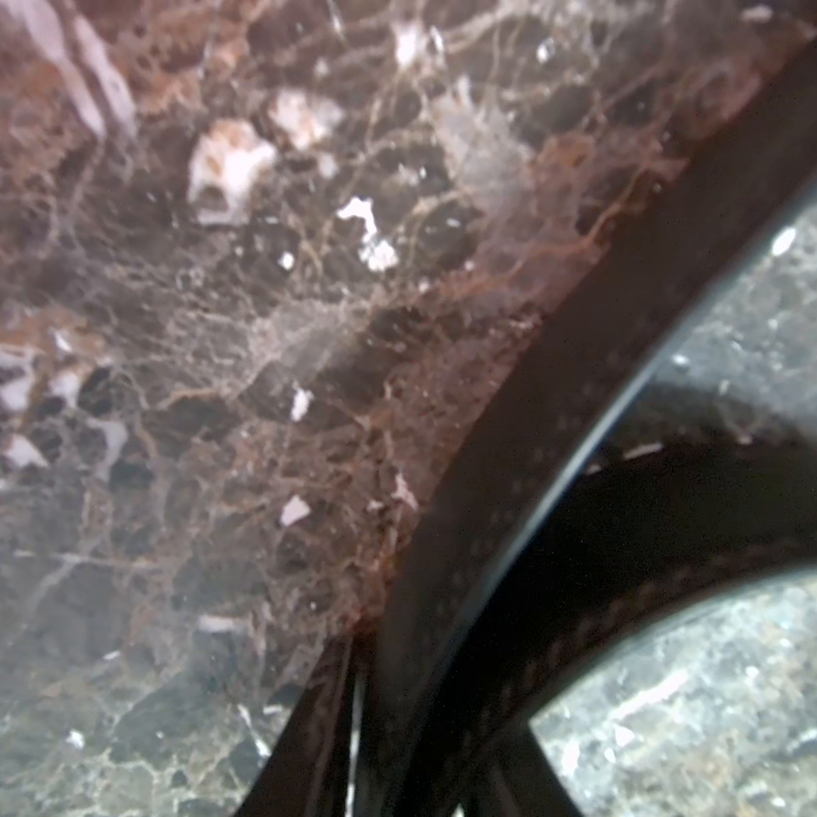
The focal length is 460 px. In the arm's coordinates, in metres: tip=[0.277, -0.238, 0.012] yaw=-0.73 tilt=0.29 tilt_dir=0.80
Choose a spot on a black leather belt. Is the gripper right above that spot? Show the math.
Black leather belt: pixel (496, 634)
Spot straight below the gripper: (402, 656)
Error right in the image ≈ 0.013 m
Error up in the image ≈ 0.023 m
Image right, in the arm's axes = (cos(yaw), sin(yaw)) = (cos(-0.73), sin(-0.73)) = (0.745, -0.667)
Image up, in the arm's axes = (-sin(yaw), cos(yaw)) = (0.667, 0.745)
Move = error right × image right + error up × image up = 0.013 × (0.745, -0.667) + 0.023 × (0.667, 0.745) = (0.025, 0.008) m
New position = tip + move = (0.277, -0.238) + (0.025, 0.008) = (0.302, -0.230) m
Length of the move = √(0.025² + 0.008²) = 0.026 m
Lined up (within 0.02 m)? 0.026 ≥ 0.02, so no
